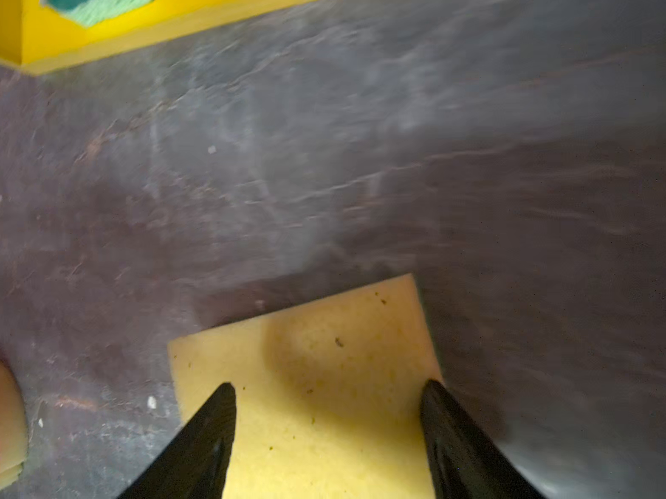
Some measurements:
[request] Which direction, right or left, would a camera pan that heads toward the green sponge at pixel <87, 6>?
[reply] Left.
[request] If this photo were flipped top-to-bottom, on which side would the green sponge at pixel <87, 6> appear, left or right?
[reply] Left.
